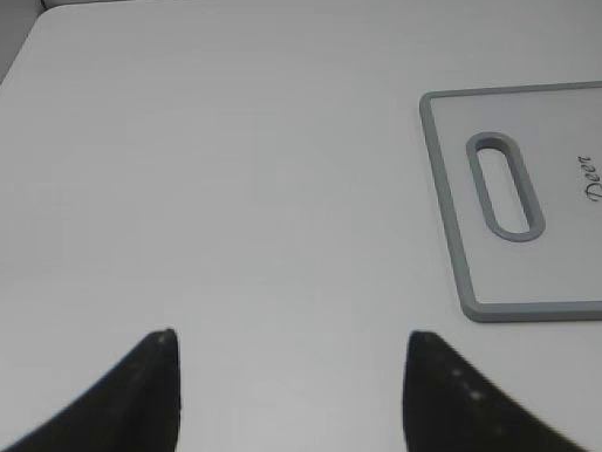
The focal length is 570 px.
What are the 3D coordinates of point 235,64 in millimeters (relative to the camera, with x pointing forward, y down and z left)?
(580, -163, 66)

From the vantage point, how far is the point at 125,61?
0.598 m

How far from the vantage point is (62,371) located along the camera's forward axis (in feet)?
1.237

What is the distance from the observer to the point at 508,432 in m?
0.081

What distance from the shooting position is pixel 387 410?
0.348 meters

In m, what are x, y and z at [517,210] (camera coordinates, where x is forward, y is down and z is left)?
(0.434, -0.012, -0.160)

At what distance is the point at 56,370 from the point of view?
1.240 ft

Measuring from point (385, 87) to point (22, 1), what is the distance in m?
0.419

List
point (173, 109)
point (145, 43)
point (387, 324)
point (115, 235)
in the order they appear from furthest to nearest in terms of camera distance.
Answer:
point (145, 43), point (173, 109), point (115, 235), point (387, 324)

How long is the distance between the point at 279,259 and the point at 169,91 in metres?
0.237

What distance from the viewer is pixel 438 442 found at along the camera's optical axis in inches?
3.83

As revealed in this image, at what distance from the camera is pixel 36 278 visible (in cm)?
42.7

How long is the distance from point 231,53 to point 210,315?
1.019 feet

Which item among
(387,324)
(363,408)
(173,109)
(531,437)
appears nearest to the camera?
(531,437)

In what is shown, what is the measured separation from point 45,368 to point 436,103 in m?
0.377

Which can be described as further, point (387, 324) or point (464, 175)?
point (464, 175)

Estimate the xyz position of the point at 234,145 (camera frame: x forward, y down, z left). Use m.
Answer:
(0.504, -0.071, 0.058)

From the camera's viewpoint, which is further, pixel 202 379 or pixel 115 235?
pixel 115 235

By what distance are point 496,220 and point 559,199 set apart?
0.052 m

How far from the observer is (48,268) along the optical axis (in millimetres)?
432

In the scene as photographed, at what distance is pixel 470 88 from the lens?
0.528 meters

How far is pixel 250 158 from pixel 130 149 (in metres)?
0.111

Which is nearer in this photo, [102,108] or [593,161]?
[593,161]
